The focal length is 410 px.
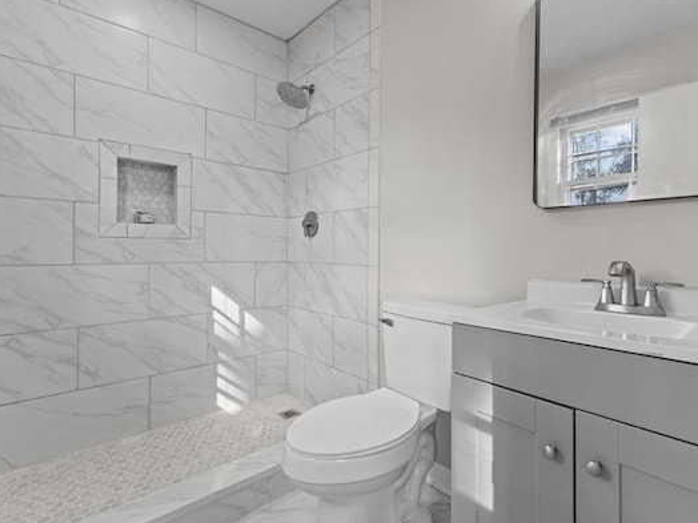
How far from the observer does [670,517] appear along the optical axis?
0.77 metres

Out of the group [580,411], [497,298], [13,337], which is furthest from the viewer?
[13,337]

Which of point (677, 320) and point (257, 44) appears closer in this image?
point (677, 320)

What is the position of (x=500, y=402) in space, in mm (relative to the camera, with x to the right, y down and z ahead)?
(389, 362, 1050)

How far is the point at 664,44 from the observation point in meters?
1.14

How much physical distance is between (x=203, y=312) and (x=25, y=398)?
2.75 feet

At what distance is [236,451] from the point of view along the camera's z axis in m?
2.02

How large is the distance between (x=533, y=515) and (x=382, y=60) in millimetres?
1953

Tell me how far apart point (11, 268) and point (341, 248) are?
150cm

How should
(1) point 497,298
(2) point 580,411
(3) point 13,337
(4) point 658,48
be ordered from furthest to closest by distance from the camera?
(3) point 13,337 > (1) point 497,298 > (4) point 658,48 > (2) point 580,411

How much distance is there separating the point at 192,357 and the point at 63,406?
23.6 inches

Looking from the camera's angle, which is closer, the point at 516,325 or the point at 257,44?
the point at 516,325

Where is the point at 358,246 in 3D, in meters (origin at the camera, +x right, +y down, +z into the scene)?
(0.06, -0.08, 2.20)

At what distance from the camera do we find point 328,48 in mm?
2398

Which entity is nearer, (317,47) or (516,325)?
(516,325)

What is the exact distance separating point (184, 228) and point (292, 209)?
2.22 feet

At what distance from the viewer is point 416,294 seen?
188 cm

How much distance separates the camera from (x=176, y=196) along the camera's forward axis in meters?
2.30

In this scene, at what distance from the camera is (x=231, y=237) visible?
250 centimetres

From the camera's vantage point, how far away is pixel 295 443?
1276mm

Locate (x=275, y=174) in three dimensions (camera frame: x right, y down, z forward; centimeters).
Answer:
(-47, -56, 268)

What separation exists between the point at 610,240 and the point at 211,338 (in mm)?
2056

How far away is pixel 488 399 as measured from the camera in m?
1.08
